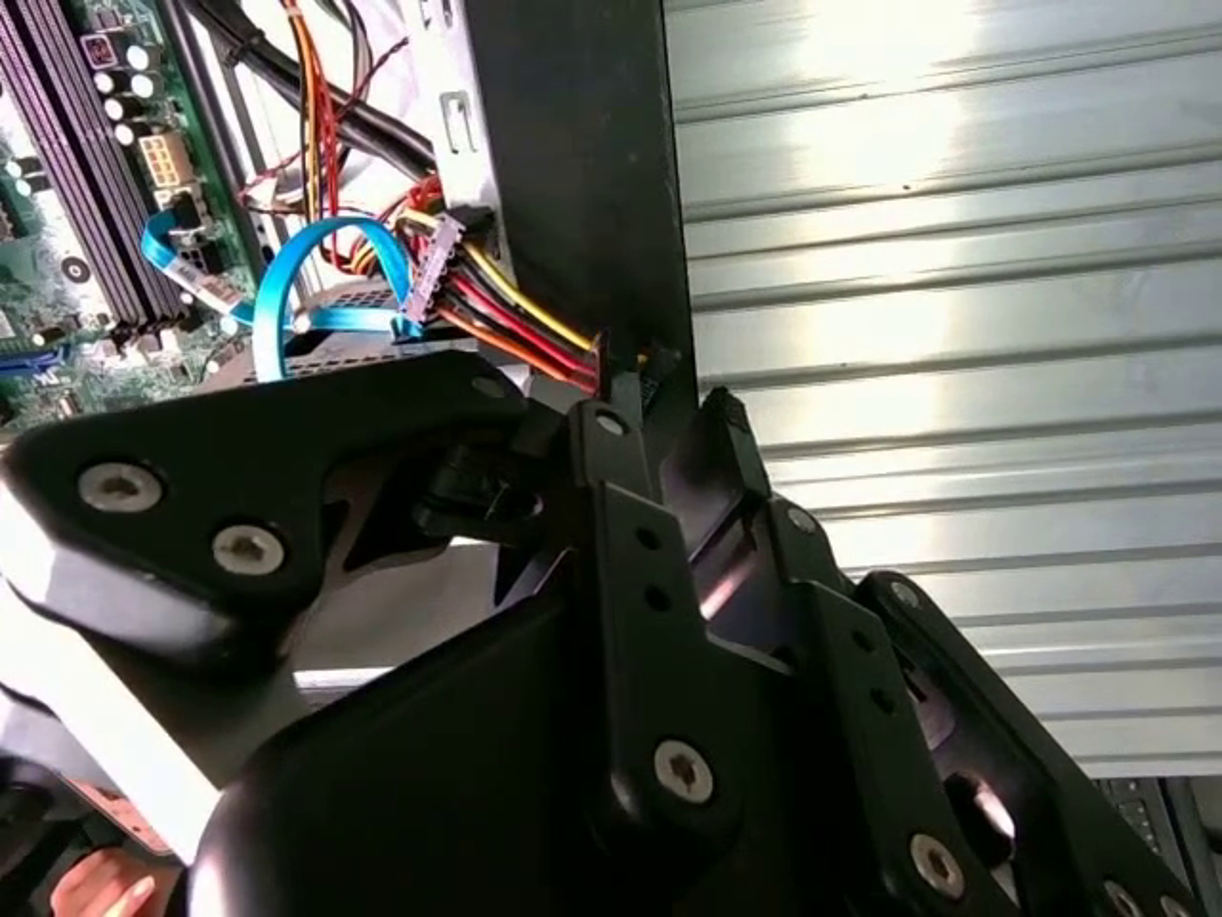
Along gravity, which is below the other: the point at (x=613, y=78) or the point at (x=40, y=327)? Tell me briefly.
It's the point at (x=40, y=327).
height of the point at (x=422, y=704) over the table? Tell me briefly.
It's 283 millimetres up.
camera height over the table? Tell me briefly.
It's 328 millimetres up.
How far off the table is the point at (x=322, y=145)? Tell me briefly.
It's 74 millimetres up.
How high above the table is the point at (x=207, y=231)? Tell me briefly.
Its height is 21 millimetres.
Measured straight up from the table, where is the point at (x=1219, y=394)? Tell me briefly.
Its height is 0 millimetres.
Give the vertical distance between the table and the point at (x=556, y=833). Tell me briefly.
Its height is 290 millimetres.
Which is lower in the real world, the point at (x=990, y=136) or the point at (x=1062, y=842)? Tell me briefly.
It's the point at (x=990, y=136).
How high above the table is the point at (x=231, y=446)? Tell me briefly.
It's 263 millimetres up.
